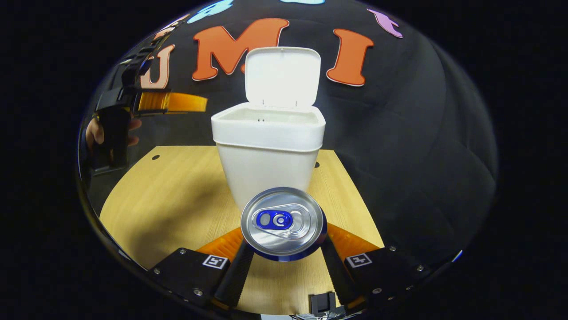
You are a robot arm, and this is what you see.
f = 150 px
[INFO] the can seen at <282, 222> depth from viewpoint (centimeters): 10.4
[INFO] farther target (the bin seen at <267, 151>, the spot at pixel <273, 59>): spot at pixel <273, 59>
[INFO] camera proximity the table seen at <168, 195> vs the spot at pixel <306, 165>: spot at pixel <306, 165>
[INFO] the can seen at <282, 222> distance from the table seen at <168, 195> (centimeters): 47.5
